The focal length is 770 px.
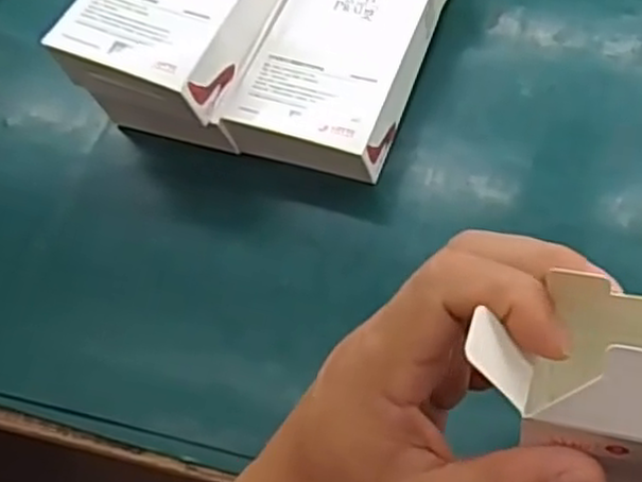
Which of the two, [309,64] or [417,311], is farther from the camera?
[309,64]

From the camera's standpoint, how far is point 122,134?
1.883 feet

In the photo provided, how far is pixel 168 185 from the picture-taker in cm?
54.5

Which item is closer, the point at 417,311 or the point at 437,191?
the point at 417,311

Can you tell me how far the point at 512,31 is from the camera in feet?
1.730

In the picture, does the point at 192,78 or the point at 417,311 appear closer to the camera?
the point at 417,311

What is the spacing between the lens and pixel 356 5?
0.514m

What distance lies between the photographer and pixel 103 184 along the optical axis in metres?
0.558

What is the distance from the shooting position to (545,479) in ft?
0.745

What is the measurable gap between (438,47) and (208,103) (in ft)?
0.529

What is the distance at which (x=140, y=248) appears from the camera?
1.712 feet

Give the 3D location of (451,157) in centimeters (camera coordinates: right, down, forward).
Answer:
(8.6, -5.5, 49.7)

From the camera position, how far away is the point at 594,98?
0.483m

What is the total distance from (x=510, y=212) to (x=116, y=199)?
10.21 inches

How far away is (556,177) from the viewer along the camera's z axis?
465mm

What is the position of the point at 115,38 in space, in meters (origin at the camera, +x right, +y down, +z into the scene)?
(-0.115, -0.119, 0.491)

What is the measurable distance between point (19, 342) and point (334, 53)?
254 millimetres

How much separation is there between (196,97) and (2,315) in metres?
0.174

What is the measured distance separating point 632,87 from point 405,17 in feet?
0.513

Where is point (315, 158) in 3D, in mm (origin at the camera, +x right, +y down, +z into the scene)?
(0, -53, 505)

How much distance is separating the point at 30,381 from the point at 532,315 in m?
0.359
